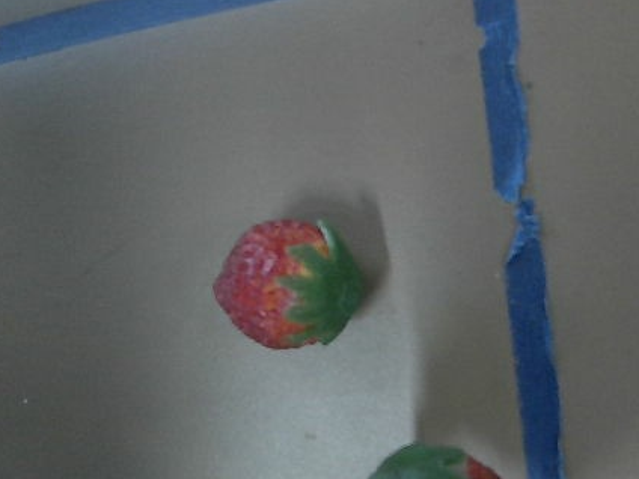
How far off is the spot at (335, 466) from whoever took this picture in inches? Roughly is fine.
7 in
Estimate how far from the lens the spot at (29, 201) is. I need it in inches. Roughly is fine.
8 in
How much distance separates the camera from the spot at (196, 276) in inches? Roughly is fine.
8 in
If I'm looking through this camera, how far away is the spot at (48, 267) in inches? Roughly is fine.
8 in
I wonder if the spot at (517, 378) is further away from the camera than the spot at (163, 324). Reply YES or NO.
NO
Is the separation between the spot at (473, 356) and the camera under 20 in? Reply YES or NO.
YES
How far is the spot at (196, 276) to the spot at (473, 356) in inches? Roughly is fine.
3 in
